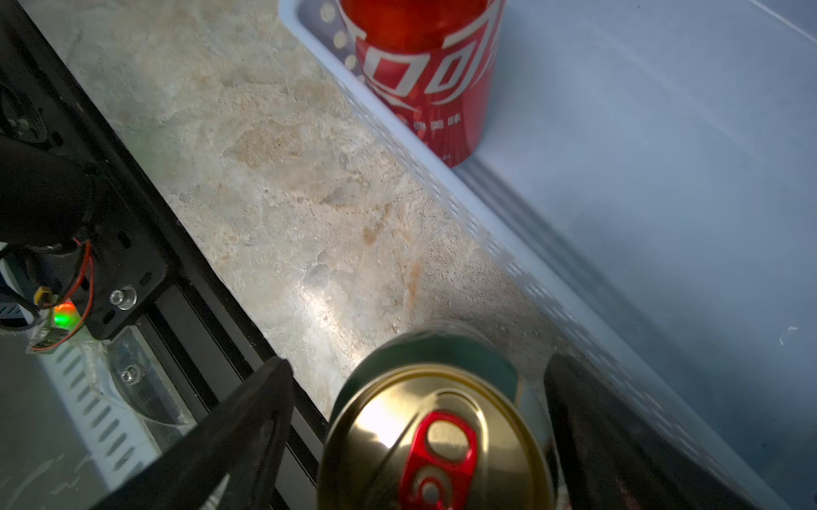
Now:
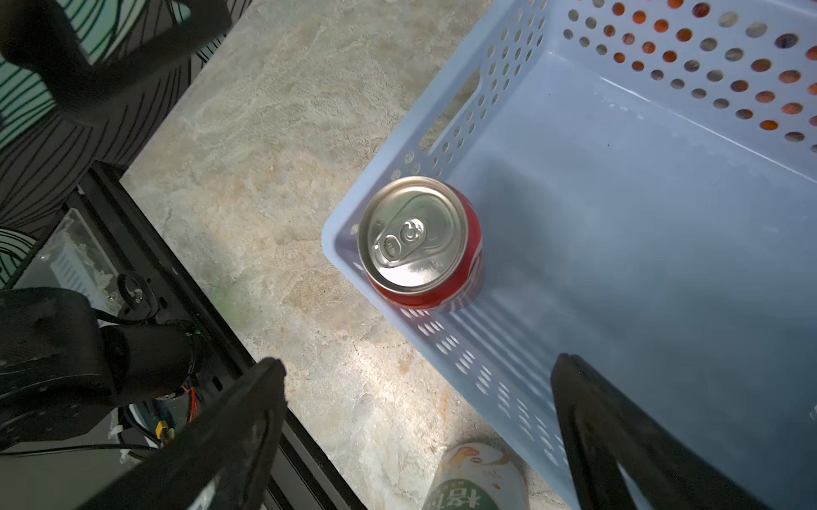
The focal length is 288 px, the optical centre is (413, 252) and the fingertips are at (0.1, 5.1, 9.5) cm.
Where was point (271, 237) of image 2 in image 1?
[216, 77]
